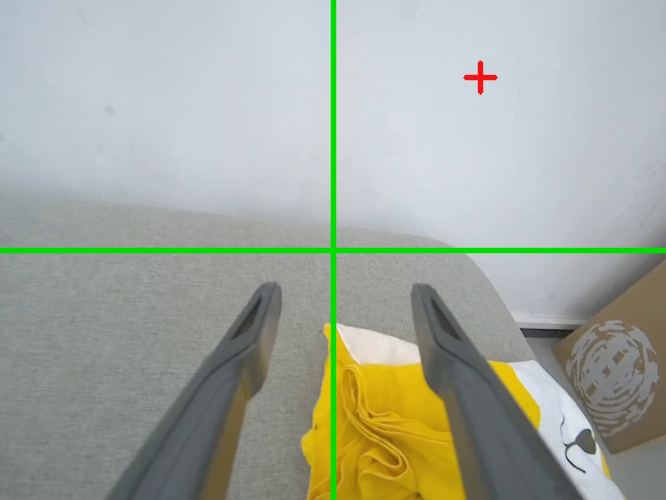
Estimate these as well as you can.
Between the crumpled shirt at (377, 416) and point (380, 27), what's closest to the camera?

The crumpled shirt at (377, 416)

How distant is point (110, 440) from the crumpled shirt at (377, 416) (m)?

0.145 meters

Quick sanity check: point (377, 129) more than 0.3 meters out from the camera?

Yes

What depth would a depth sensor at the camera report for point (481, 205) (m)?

0.522 meters

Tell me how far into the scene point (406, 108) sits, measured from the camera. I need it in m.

0.409 meters

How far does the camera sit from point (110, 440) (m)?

0.185 meters

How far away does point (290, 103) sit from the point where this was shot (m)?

0.392 meters

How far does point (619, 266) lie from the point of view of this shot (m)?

0.660 meters

